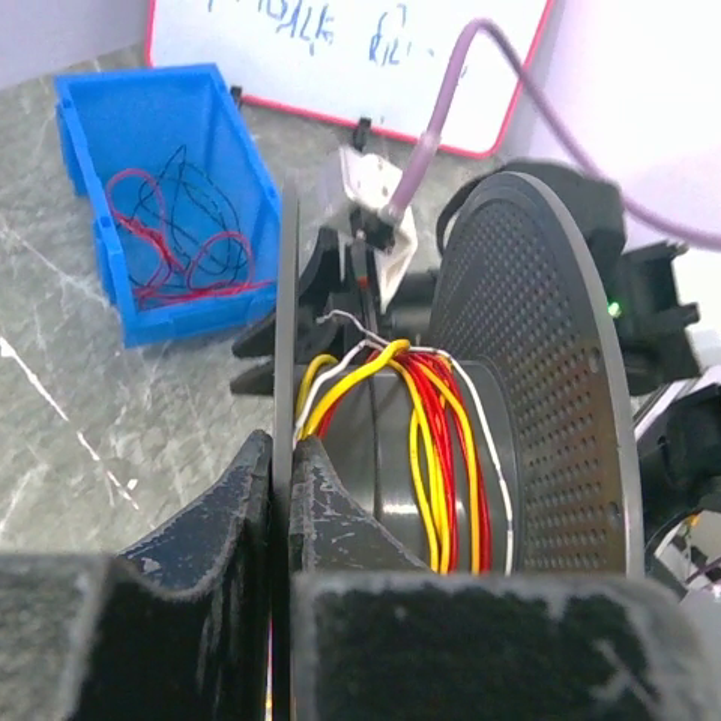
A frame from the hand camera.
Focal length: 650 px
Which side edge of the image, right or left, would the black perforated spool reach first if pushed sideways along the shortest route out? right
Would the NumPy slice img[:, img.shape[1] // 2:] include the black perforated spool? yes
